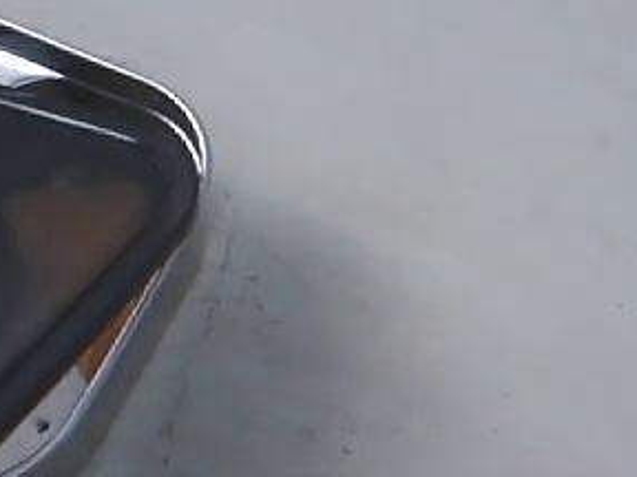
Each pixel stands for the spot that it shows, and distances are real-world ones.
**Question:** Please estimate how far the spot at (604, 299) lies from the spot at (507, 274). Roughly is fine.
**Answer:** 4 cm

**Question:** How far from the camera would you say the spot at (67, 274) is? Roughly is fine.
**Answer:** 34 cm

**Question:** Say the depth of the spot at (507, 274). Roughly is fine.
**Answer:** 40 cm

**Question:** From the camera, how far is the spot at (604, 299)? Roughly is fine.
**Answer:** 40 cm

**Question:** Is the spot at (94, 113) less than 20 cm away from where the picture was taken? (yes/no)
**Answer:** No

**Question:** Please determine whether the spot at (427, 149) is closer to the camera than the spot at (412, 471). (yes/no)
**Answer:** No

**Question:** Less than 61 cm between the lens and the spot at (425, 327)? (yes/no)
**Answer:** Yes

